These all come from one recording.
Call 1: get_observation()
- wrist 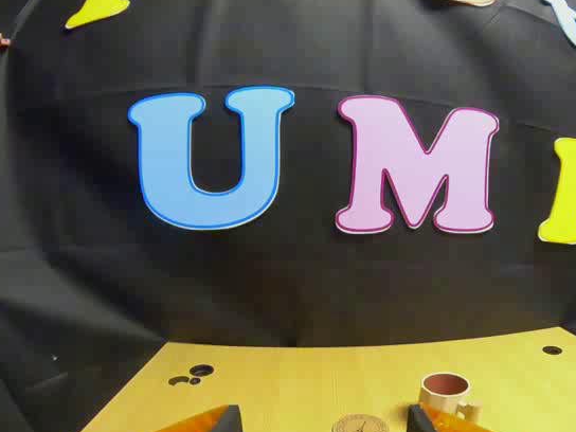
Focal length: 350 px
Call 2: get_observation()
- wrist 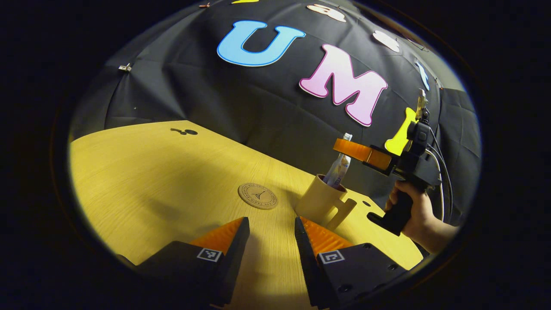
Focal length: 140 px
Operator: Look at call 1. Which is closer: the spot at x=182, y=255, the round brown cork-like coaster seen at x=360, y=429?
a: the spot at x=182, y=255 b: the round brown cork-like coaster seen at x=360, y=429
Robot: b
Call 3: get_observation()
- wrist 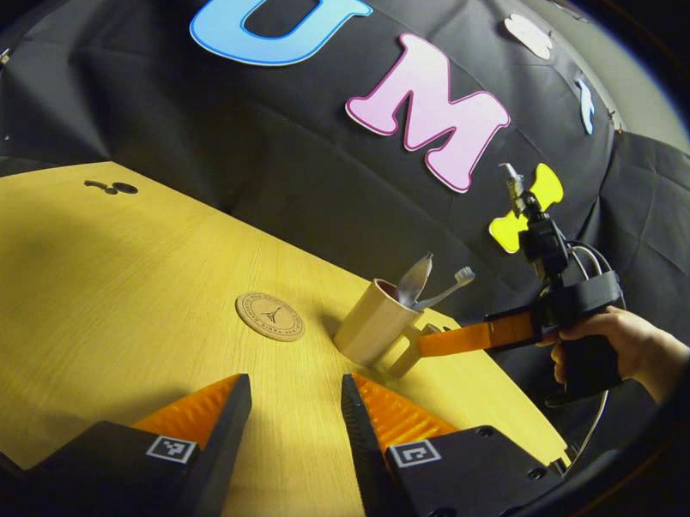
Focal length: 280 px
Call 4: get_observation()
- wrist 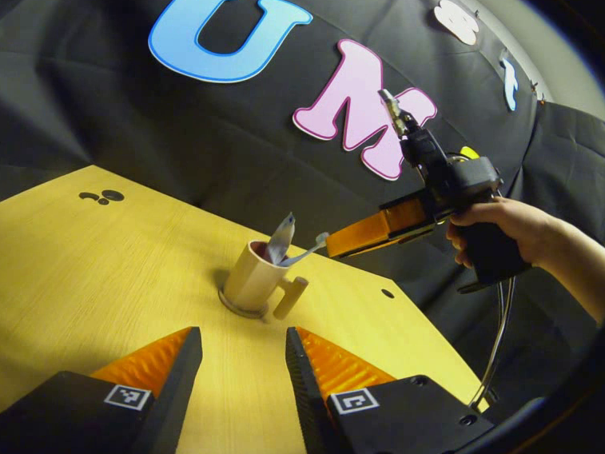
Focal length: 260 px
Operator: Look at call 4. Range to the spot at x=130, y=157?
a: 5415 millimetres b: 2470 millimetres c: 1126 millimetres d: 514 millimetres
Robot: d
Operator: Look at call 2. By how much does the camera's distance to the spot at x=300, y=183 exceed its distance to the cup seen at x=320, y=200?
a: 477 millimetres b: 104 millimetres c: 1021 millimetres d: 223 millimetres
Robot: d
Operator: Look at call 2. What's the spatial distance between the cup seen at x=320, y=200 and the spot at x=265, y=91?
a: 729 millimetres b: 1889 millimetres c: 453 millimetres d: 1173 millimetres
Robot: c
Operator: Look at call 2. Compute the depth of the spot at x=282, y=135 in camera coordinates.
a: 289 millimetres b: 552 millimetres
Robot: b
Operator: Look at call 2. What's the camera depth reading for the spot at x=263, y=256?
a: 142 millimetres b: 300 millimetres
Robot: a
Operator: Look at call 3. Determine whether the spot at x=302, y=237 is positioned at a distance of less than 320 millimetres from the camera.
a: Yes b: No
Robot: b
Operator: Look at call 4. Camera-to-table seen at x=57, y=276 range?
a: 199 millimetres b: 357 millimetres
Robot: a
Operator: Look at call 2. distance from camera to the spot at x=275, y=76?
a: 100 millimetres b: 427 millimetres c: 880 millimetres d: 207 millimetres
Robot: b
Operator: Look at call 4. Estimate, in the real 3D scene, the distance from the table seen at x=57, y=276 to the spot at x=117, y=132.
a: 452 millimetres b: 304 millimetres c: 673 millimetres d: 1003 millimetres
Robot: a
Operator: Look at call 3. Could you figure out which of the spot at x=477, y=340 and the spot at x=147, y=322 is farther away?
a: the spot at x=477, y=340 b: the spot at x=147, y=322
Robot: a
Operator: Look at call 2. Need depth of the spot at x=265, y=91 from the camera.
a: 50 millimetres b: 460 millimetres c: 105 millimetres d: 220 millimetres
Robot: b
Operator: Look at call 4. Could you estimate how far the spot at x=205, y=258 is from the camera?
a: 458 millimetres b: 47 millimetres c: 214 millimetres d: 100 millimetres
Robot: a
